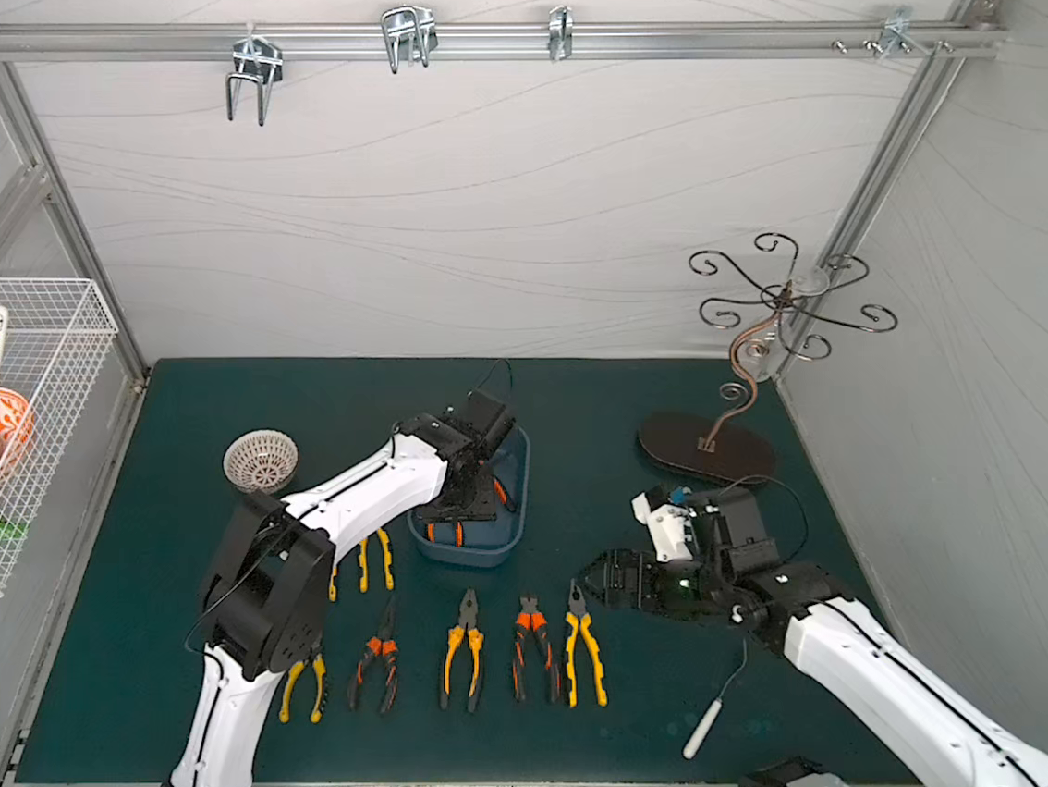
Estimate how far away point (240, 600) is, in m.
0.557
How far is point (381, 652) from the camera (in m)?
0.887
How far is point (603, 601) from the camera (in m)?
0.745
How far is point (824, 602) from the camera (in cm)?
57.5
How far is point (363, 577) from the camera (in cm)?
95.6
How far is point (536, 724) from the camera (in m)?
0.845
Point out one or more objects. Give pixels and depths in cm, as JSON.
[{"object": "orange black cutter pliers", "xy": [530, 620], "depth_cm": 91.4}, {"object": "orange yellow combination pliers", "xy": [468, 626], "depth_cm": 90.8}, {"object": "small yellow black pliers", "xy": [578, 620], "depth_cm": 91.4}, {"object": "orange black long nose pliers", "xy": [376, 647], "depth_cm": 88.8}, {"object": "white round strainer", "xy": [262, 461], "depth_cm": 108.2}, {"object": "white handled small tool", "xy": [715, 707], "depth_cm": 84.1}]
